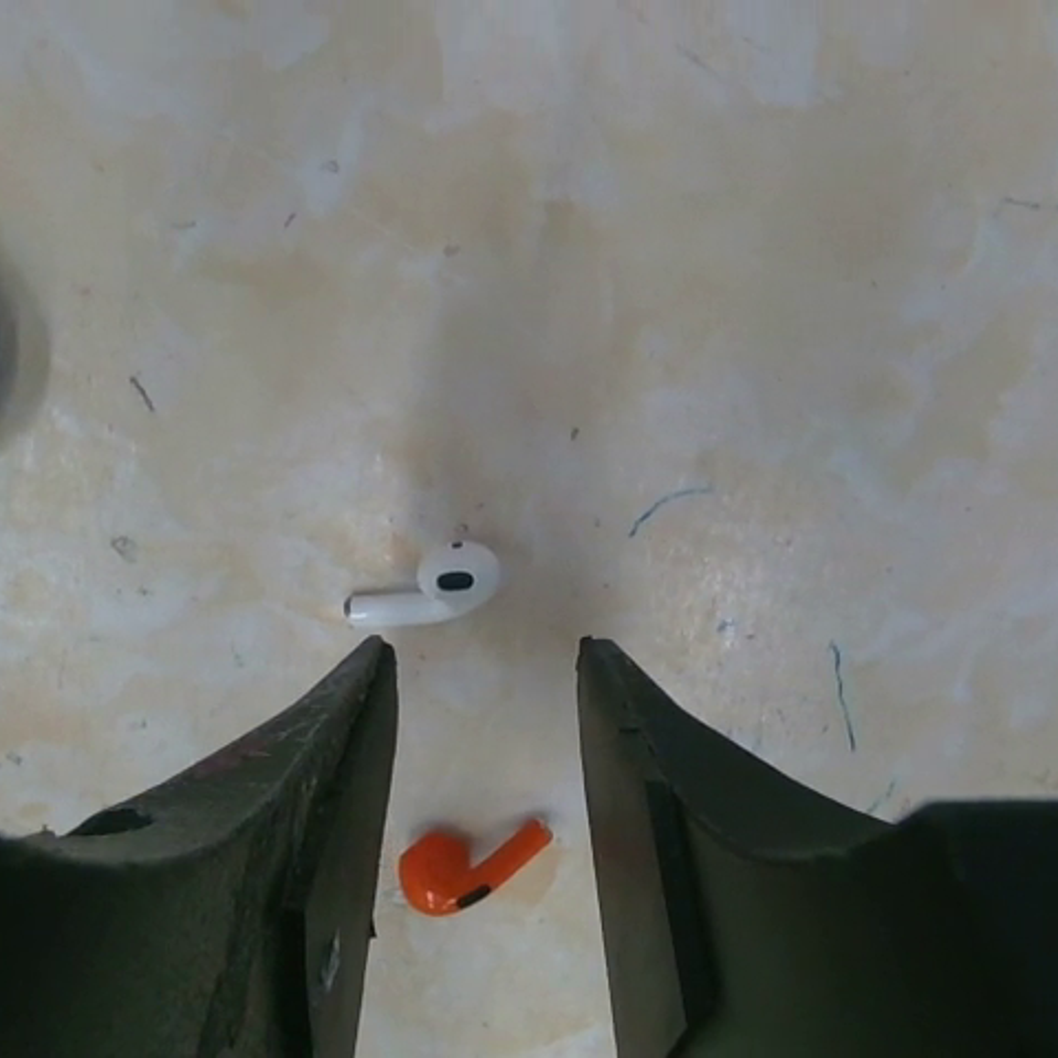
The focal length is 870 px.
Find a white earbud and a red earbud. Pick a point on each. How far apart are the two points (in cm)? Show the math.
White earbud: pixel (457, 578), depth ~ 16.8 cm
Red earbud: pixel (441, 882), depth ~ 17.6 cm
Difference in the image plane ~ 6.3 cm
Depth difference = 17.6 - 16.8 = 0.8 cm
Straight-line distance = sqrt(difference in the image plane**2 + depth difference**2) = sqrt(6.3**2 + 0.8**2) = 6.4 cm
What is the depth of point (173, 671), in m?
0.178
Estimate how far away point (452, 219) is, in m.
0.158
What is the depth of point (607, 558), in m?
0.172
